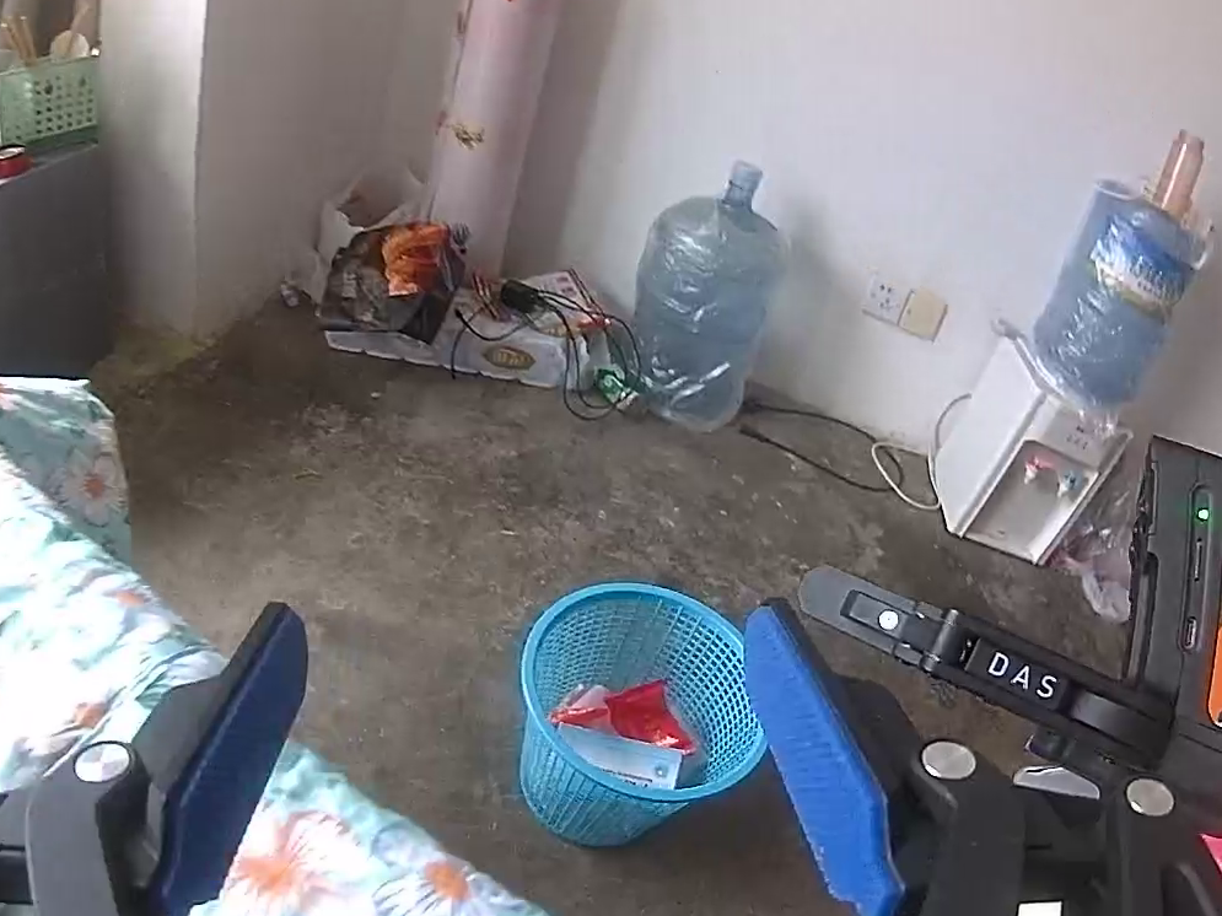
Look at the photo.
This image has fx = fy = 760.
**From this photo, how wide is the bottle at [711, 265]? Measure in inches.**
10.1 in.

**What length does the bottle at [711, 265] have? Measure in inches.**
19.9 in.

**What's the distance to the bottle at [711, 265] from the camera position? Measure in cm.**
128.8 cm.

